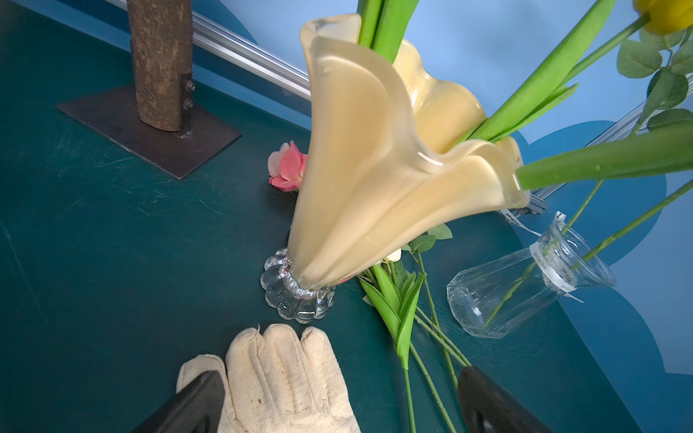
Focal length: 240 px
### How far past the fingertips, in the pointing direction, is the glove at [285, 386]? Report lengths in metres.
0.069 m

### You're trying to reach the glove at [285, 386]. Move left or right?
left

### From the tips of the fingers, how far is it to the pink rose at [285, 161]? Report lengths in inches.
10.9 in

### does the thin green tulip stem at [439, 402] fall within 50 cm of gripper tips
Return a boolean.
true

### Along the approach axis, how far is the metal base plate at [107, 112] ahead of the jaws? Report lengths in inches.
9.8 in

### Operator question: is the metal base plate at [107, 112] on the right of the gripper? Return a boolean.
false

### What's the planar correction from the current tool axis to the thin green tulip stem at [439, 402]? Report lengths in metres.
right 0.112 m, then down 0.204 m

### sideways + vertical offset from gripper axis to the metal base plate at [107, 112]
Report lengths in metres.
left 0.273 m, then up 0.077 m

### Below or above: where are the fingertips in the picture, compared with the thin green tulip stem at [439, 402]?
above

